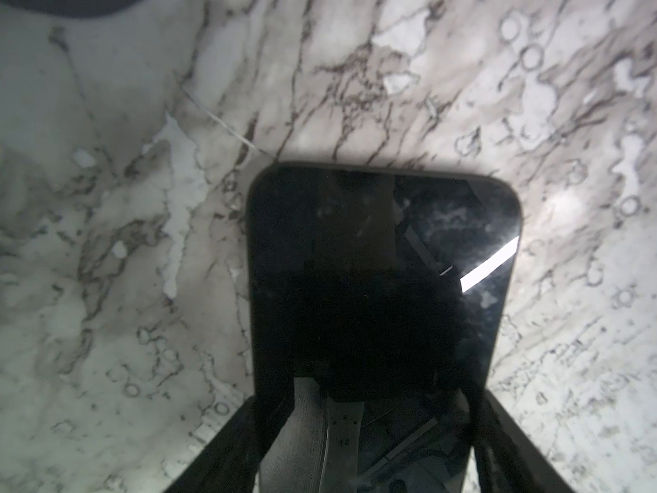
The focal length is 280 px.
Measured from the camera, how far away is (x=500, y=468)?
63 mm

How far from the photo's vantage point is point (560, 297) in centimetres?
7.6

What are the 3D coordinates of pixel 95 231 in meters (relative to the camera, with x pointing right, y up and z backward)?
(-0.066, 0.004, -0.087)

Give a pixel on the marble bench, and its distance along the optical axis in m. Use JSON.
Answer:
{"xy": [82, 256], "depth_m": 0.090}

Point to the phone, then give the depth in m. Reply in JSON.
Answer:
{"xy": [381, 256], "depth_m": 0.074}

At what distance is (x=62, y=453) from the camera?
115mm

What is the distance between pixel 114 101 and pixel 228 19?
3.5cm

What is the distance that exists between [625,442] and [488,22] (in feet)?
0.458

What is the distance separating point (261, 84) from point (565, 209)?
3.39 inches

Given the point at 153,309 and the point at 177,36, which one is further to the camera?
the point at 153,309

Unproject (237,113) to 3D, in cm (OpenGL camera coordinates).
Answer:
(-2.2, 3.1, -7.4)

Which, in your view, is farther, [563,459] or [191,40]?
[563,459]

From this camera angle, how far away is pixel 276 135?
0.243ft

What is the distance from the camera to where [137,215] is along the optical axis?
85 mm

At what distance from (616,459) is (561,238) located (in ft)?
0.296

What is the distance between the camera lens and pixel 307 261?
77 mm

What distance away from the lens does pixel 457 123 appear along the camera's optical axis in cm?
6.8

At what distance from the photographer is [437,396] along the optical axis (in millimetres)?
83
